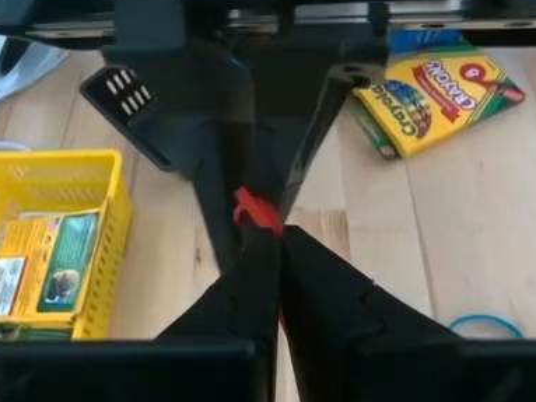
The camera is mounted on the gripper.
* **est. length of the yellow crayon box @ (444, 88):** 0.108 meters.
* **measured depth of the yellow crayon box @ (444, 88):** 0.329 meters.
